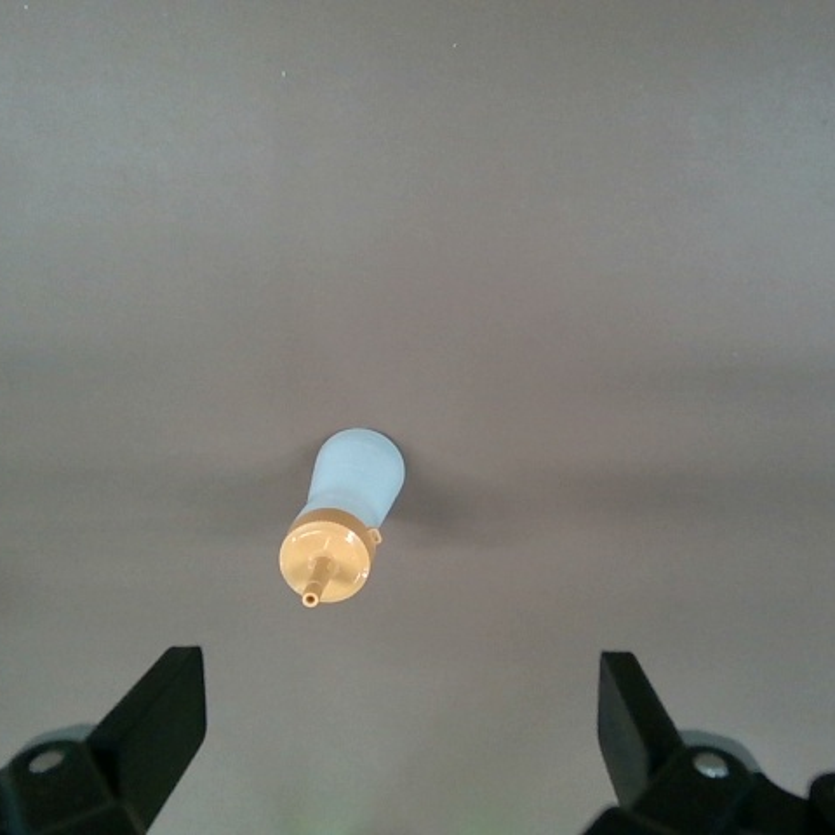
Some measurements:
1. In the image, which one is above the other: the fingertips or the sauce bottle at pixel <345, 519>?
The sauce bottle at pixel <345, 519> appears above the fingertips in the image.
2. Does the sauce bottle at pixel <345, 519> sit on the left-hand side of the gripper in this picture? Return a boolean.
True
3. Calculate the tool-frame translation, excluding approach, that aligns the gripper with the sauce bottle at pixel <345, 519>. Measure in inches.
The gripper should go 1.9 inches to the left and 1.0 inches down.
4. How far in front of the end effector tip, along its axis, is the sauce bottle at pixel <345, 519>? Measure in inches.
About 9.0 inches, forward only.
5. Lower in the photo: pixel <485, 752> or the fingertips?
Pixel <485, 752> is lower in the photo.
